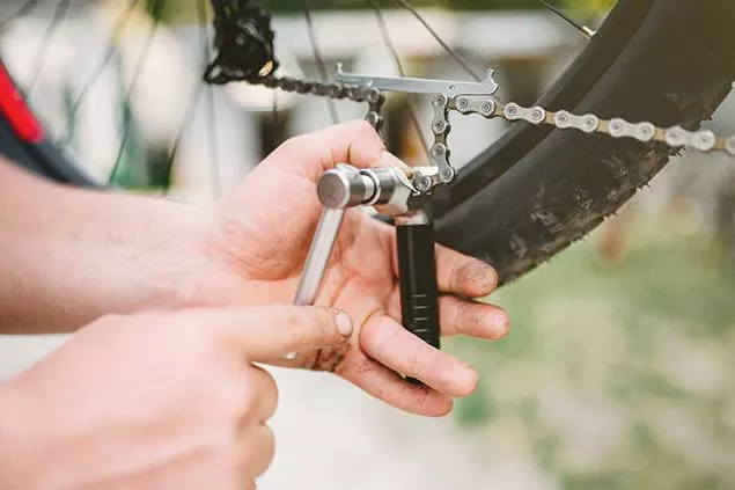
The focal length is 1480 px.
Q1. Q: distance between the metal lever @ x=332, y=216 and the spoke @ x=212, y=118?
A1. 40.6 cm

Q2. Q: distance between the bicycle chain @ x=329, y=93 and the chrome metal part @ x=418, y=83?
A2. 13.3 cm

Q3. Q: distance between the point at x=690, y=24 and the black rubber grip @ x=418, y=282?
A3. 16.8 cm

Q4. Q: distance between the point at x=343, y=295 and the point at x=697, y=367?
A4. 65.1 cm

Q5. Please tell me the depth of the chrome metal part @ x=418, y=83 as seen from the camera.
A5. 67.1 cm

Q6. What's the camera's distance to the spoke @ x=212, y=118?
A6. 100.2 cm

